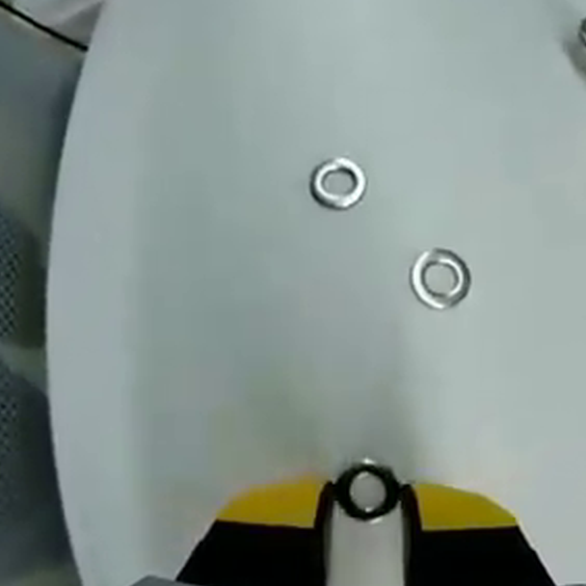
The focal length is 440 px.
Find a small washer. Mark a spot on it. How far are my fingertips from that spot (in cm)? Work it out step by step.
Where the fingertips would meet: at (360, 496), depth ≈ 12.5 cm
Small washer: at (335, 200), depth ≈ 14.7 cm
Forward = object depth - fingertip depth = 14.7 - 12.5 = 2.2 cm
Right of the fingertips ≈ -0.8 cm
Down from the fingertips ≈ -9.4 cm
Total distance = sqrt(forward^2 + right^2 + down^2) = sqrt(2.2^2 + (-0.8)^2 + (-9.4)^2) = 9.7 cm
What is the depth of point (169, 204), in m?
0.149
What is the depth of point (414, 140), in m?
0.154
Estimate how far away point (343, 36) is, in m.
0.170
